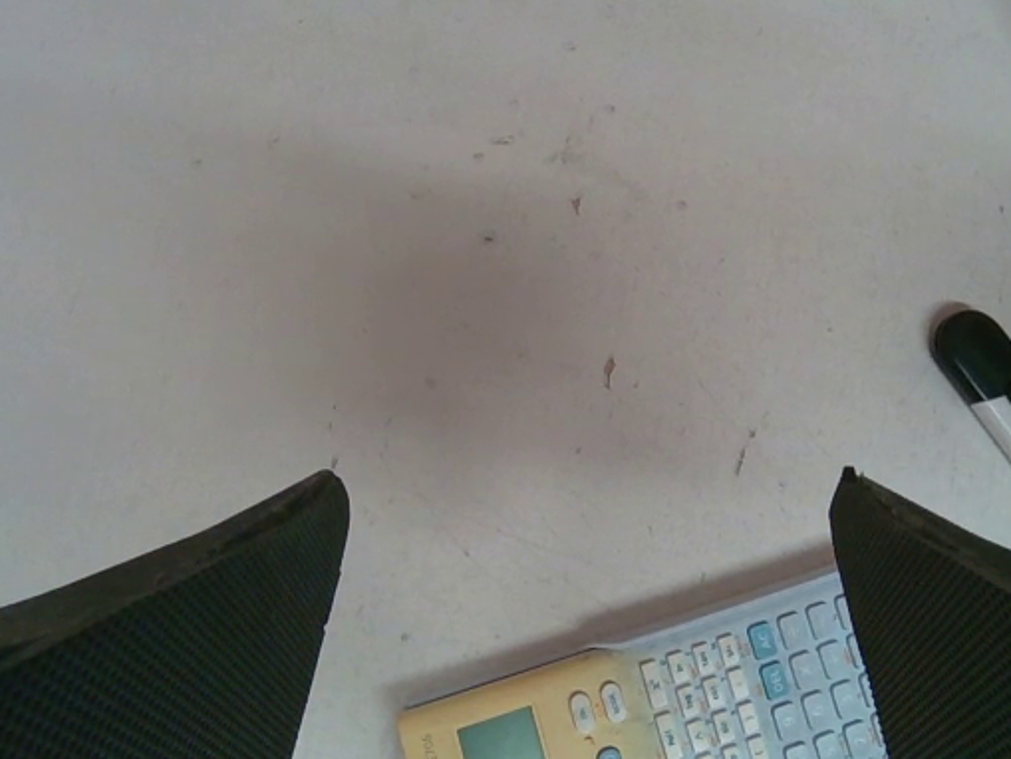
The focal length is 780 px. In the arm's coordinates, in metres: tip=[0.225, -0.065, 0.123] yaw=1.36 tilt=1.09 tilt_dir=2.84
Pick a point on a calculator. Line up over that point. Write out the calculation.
Calculator: at (656, 756)
Where the gripper would land: (527, 521)
Offset right in the image ≈ 0.040 m
Offset up in the image ≈ -0.072 m
Image right, in the arm's axes = (cos(yaw), sin(yaw)) = (cos(1.36), sin(1.36)) = (0.209, 0.978)
Image up, in the arm's axes = (-sin(yaw), cos(yaw)) = (-0.978, 0.209)
Move = offset right · image right + offset up · image up = 0.040 · (0.209, 0.978) + (-0.072) · (-0.978, 0.209) = (0.079, 0.024) m
Target = tip + move = (0.225, -0.065) + (0.079, 0.024) = (0.304, -0.041) m
Distance to move = √(0.079² + 0.024²) = 0.083 m
Lined up to begin with (within 0.02 m)? 0.083 ≥ 0.02, so no
